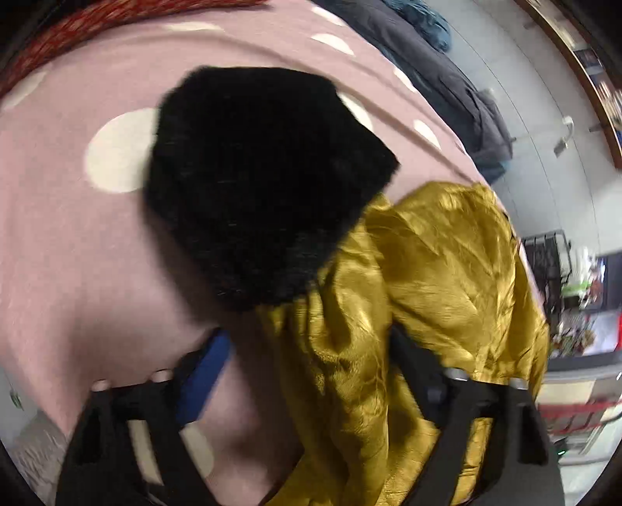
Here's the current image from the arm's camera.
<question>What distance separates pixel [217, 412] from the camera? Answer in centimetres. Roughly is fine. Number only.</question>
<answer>10</answer>
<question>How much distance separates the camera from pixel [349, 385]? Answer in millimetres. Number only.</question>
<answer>79</answer>
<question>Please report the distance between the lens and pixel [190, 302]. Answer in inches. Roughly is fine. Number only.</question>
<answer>4</answer>
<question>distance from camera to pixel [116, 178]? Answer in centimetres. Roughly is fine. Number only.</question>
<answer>10</answer>
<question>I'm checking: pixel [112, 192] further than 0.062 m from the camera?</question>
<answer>yep</answer>
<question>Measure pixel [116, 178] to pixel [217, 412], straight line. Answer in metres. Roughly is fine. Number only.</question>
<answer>0.15</answer>
